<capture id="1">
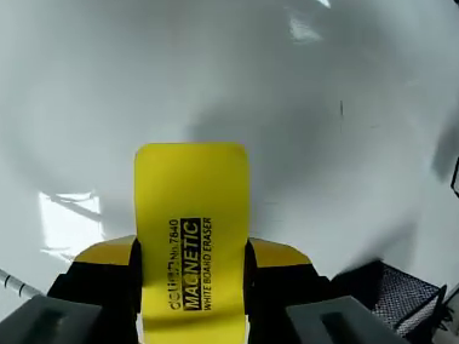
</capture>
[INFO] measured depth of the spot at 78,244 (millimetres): 171
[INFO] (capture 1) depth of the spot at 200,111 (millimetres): 185
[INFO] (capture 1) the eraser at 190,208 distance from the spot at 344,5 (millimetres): 258
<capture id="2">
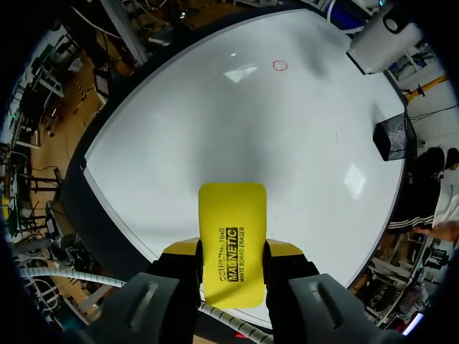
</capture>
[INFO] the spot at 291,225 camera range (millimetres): 194
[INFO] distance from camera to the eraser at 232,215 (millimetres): 94
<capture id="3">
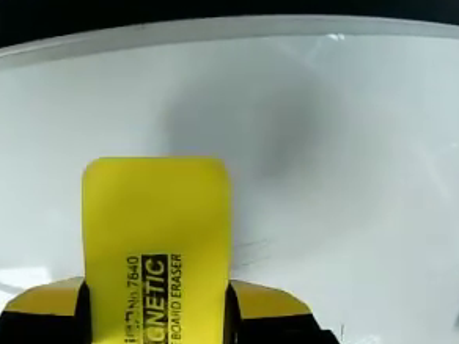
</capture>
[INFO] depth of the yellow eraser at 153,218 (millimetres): 98
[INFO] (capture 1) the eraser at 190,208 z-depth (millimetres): 100
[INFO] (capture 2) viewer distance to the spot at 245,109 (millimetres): 200
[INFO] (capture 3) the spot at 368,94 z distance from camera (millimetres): 244
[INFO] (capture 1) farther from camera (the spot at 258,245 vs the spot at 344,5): spot at 344,5
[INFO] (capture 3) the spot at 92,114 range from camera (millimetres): 188
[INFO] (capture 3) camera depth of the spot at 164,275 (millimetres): 97
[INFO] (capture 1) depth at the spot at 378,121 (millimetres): 224
